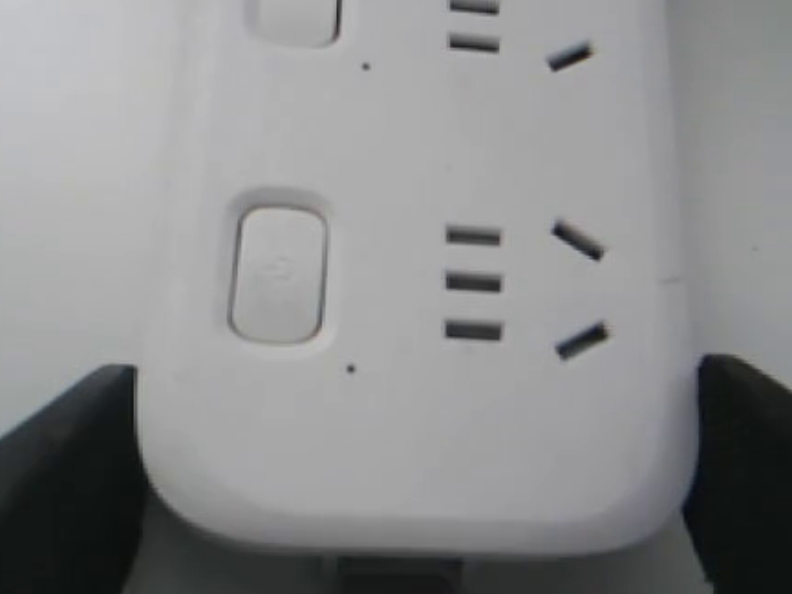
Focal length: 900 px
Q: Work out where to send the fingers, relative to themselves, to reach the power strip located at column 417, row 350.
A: Looks like 0.0 centimeters left, 1.7 centimeters up and 0.1 centimeters back.
